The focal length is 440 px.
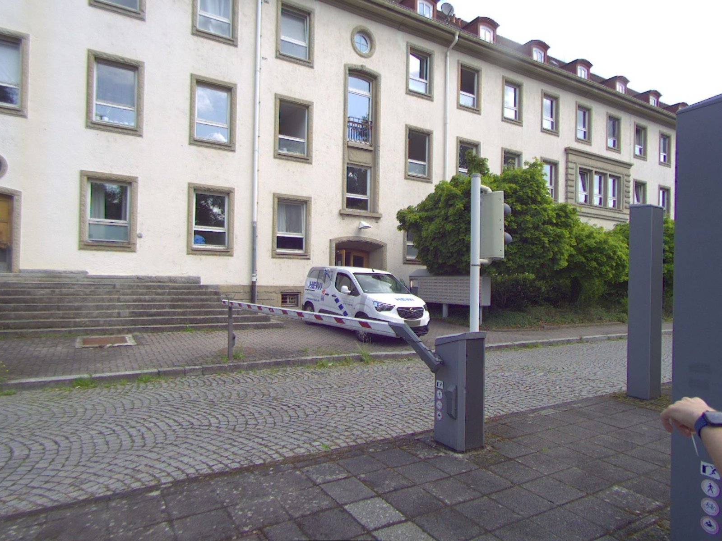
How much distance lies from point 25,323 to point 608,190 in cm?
2985

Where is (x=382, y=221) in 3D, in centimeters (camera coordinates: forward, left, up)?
(1851, -88, 197)

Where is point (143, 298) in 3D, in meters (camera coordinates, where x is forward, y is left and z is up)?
(11.45, 5.74, -0.70)

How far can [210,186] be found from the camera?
580 inches

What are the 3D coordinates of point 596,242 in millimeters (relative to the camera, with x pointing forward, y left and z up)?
(16553, -8509, 986)

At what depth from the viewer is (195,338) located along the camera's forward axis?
382 inches

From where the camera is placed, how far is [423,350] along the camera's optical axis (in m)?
10.5

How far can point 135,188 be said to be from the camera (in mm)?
13494

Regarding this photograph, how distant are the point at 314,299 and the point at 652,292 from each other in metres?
19.6

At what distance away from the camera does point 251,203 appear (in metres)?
15.4

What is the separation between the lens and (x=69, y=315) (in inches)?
391

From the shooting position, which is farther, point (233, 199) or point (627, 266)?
point (233, 199)

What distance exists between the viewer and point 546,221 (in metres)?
14.9

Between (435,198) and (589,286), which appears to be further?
(589,286)

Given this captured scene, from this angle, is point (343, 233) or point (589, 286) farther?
point (589, 286)

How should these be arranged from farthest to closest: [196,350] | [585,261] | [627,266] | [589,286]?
[589,286]
[585,261]
[196,350]
[627,266]

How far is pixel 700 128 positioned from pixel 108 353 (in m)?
8.92

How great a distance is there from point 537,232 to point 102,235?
43.6 ft

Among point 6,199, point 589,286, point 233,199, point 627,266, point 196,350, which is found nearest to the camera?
point 627,266

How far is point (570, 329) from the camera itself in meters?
14.6

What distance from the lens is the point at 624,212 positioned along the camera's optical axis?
5.47 metres

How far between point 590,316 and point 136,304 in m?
15.7

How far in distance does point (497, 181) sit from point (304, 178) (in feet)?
22.6
